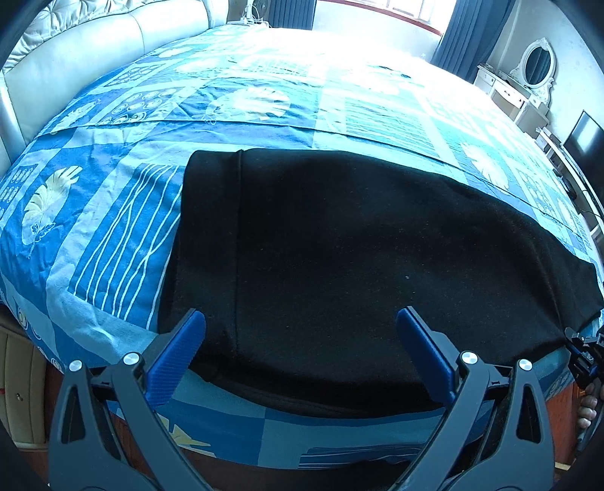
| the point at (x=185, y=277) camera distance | 13 cm |
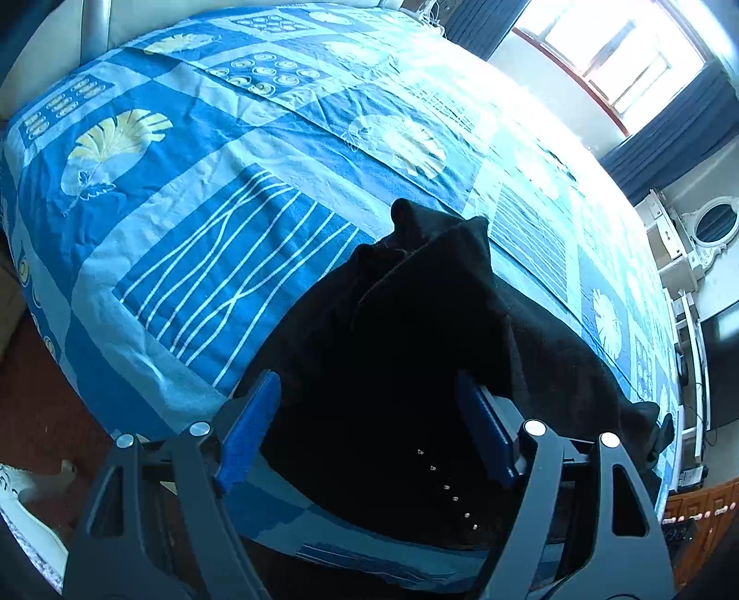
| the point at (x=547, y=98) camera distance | 185 cm |
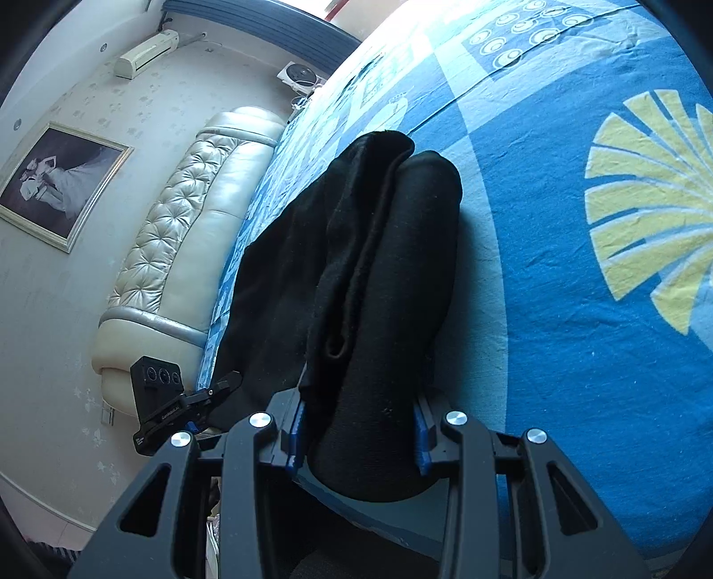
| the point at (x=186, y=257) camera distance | 107 cm |
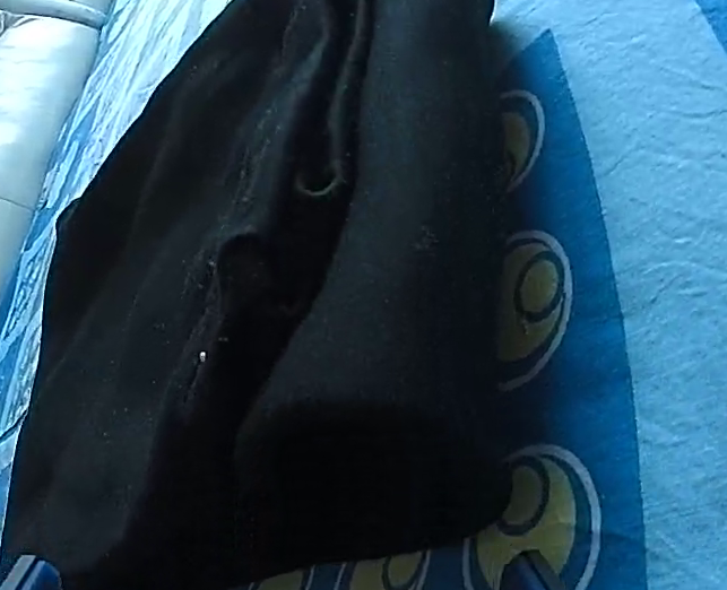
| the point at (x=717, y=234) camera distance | 11 cm |
